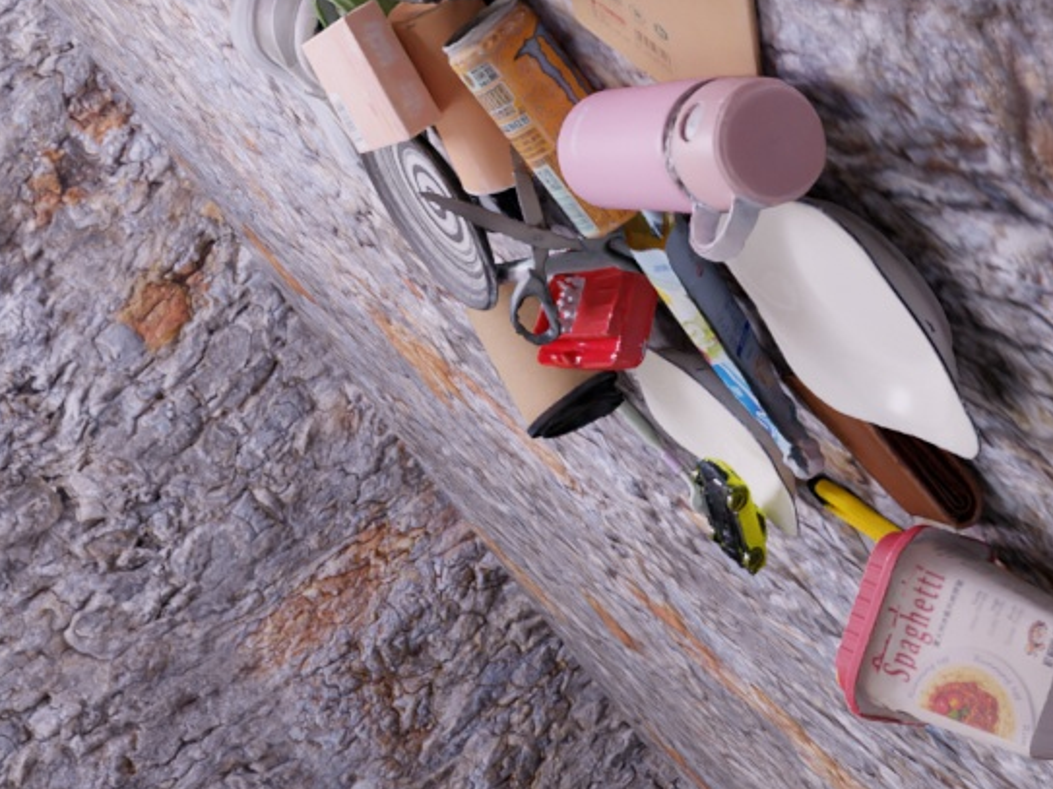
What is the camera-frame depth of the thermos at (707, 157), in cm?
86.8
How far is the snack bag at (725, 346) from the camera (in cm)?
109.3
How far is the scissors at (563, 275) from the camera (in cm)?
112.8
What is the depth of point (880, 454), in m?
1.018
